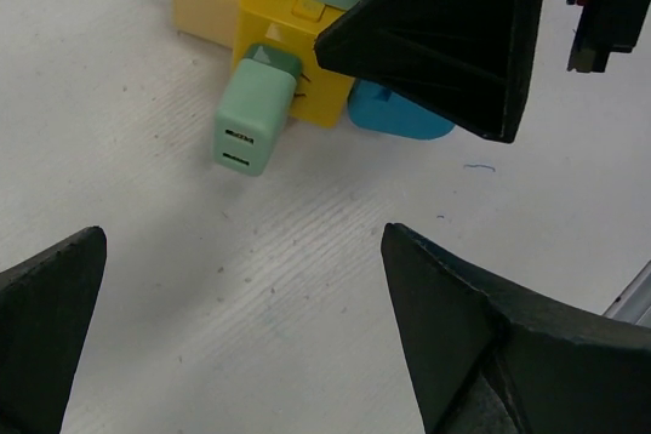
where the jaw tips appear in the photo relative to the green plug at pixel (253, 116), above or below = below
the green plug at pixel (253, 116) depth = 18.8 centimetres
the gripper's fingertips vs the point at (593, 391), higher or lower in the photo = higher
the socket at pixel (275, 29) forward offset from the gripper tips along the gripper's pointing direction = 9.4 centimetres
